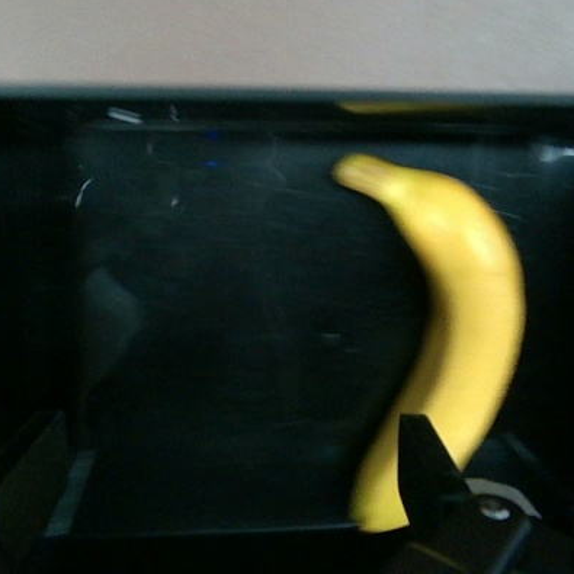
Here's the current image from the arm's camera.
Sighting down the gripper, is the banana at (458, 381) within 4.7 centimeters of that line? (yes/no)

No

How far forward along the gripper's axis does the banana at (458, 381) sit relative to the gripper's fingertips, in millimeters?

95

